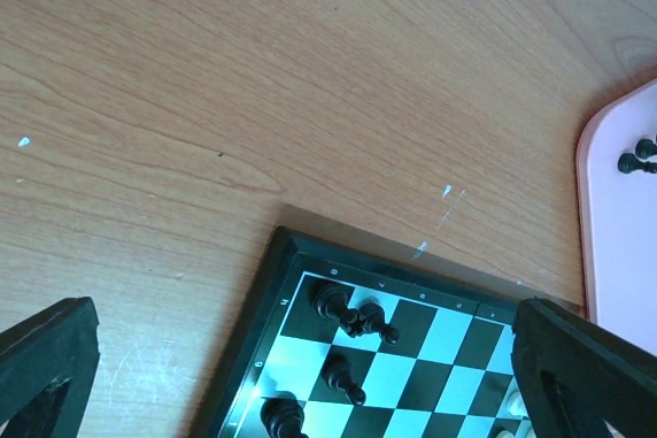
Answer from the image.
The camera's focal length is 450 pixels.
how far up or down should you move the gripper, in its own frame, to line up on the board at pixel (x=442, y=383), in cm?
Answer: 16.3 centimetres down
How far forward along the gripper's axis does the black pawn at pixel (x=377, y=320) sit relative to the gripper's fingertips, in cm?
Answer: 10.0 centimetres
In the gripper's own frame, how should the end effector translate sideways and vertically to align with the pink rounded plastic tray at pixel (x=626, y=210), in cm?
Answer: 25.3 centimetres right, 10.9 centimetres down
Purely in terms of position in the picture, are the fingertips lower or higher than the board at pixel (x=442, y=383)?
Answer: higher
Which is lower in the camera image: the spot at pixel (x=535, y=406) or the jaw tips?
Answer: the spot at pixel (x=535, y=406)
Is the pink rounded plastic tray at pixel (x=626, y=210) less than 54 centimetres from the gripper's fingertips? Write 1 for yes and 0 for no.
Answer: 1
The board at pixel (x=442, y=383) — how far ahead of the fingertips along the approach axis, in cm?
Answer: 11.9 centimetres
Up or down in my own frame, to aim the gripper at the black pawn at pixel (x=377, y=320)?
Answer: down
